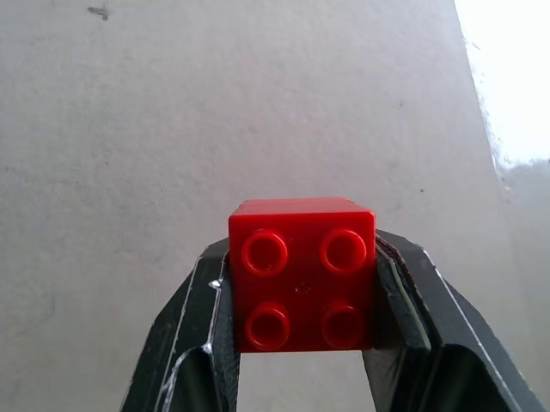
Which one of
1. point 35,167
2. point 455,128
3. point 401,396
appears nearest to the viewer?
point 401,396

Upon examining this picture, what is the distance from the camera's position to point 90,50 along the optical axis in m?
0.137

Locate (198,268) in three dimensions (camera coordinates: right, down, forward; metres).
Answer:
(-0.016, 0.014, 0.074)

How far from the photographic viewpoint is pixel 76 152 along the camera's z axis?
13.2cm

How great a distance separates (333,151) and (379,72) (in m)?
0.046

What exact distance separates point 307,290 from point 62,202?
0.108m

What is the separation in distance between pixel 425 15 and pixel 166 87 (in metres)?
0.132

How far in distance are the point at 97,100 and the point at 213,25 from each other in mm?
59

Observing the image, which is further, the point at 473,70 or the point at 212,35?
the point at 473,70

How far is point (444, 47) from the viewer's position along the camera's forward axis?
166 millimetres

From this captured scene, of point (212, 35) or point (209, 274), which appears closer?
point (209, 274)

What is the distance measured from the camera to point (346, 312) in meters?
0.071

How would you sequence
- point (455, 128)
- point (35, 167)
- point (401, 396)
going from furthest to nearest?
point (455, 128) > point (35, 167) > point (401, 396)

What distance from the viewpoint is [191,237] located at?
0.449 feet

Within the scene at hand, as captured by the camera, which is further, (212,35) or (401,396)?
(212,35)

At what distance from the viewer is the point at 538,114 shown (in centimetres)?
17.2

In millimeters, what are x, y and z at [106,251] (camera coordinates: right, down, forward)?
(-64, 18, 131)

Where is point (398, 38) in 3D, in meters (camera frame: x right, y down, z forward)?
(0.062, -0.082, 0.162)

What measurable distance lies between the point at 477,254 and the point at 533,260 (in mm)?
32

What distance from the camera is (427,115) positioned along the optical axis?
0.529 feet

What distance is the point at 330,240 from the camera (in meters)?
0.071

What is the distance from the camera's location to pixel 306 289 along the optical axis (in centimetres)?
7.3

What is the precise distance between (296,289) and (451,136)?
13.3cm
